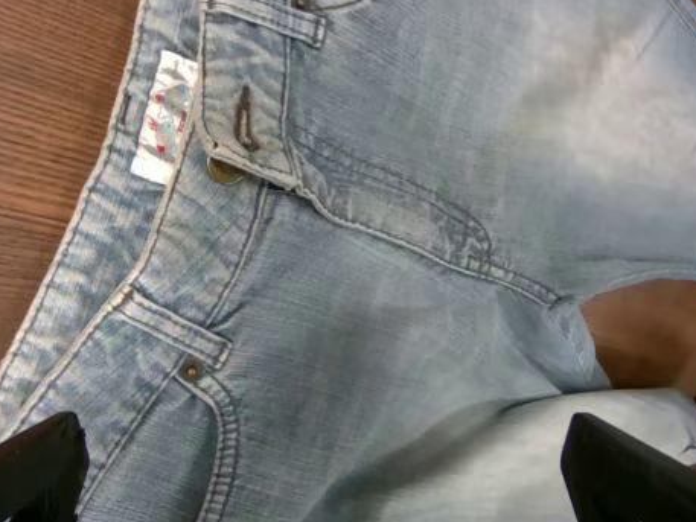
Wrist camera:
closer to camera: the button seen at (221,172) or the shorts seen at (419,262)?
The button.
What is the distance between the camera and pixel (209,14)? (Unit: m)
0.199 meters.
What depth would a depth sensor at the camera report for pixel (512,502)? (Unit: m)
0.311 meters.
